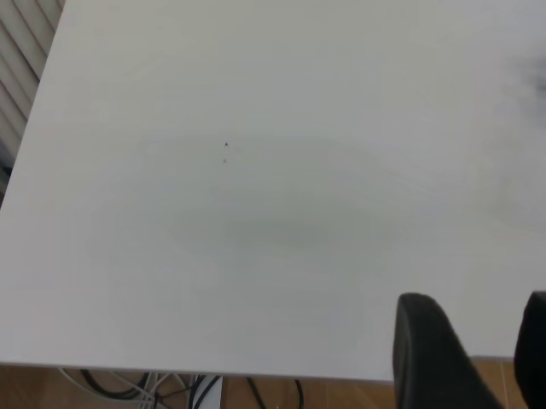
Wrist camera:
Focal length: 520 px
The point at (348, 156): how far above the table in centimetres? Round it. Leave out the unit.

0

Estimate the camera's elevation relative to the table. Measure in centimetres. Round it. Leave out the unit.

46

